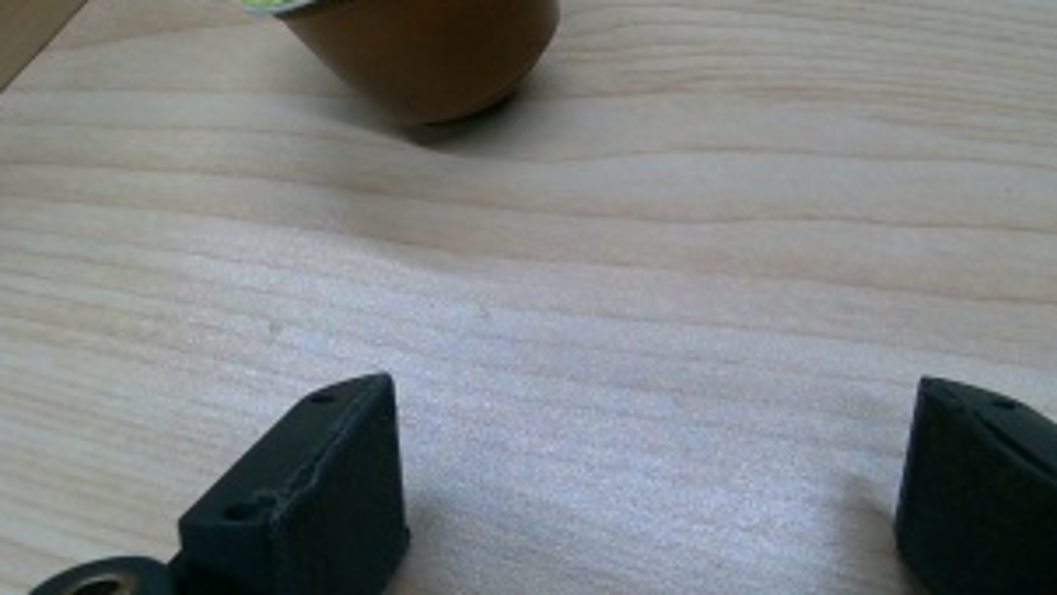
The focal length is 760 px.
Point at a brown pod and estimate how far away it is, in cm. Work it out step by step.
Pixel: (435, 43)
Endpoints: (316, 52), (540, 52)
Apparent span = 540 - 316 = 224 px
True span ≈ 3.7 cm
Depth = focal length * true span / apparent span = 760 * 3.7 / 224 = 12.6 cm
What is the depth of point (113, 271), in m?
0.126
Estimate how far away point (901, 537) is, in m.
0.101
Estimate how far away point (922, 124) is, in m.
0.142
